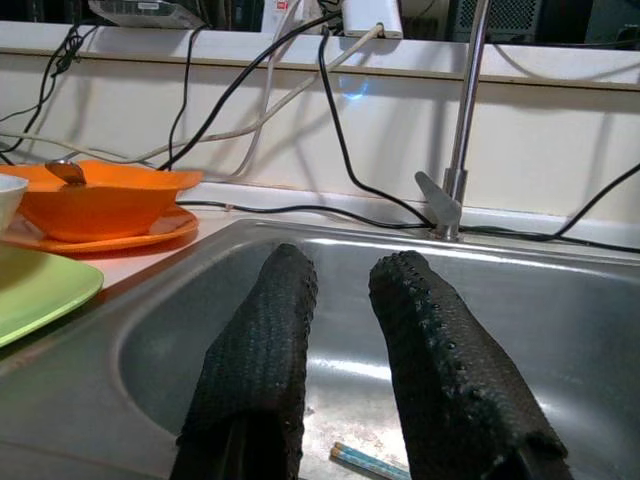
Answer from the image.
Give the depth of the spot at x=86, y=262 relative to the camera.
33.2 centimetres
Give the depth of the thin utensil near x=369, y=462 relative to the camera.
38.5 centimetres
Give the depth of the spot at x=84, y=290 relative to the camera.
22.5 centimetres
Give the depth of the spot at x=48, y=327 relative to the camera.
21.0 centimetres
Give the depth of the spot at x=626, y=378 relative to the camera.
41.6 centimetres
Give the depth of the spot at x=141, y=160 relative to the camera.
58.4 centimetres
